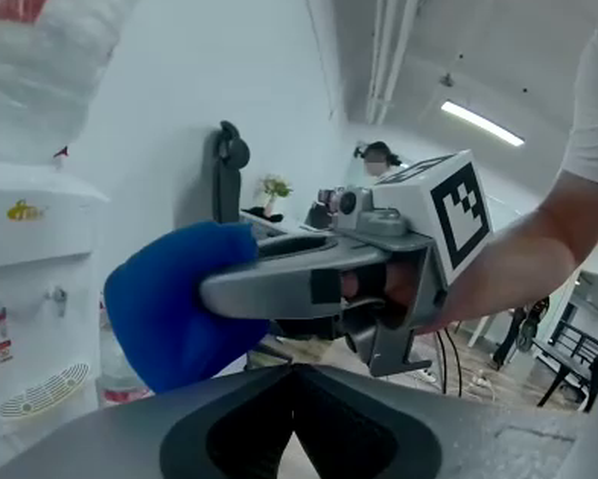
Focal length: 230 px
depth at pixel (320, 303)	11.4 cm
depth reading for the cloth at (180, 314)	11.2 cm
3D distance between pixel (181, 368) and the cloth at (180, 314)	3.3 cm
